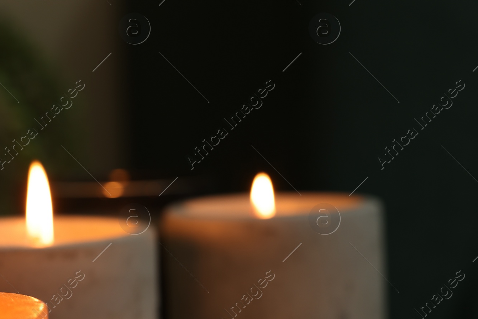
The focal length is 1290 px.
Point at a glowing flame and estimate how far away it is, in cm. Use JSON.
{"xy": [39, 206], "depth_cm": 41.4}
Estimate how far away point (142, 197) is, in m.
0.473
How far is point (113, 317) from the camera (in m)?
0.400
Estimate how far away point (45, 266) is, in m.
0.386
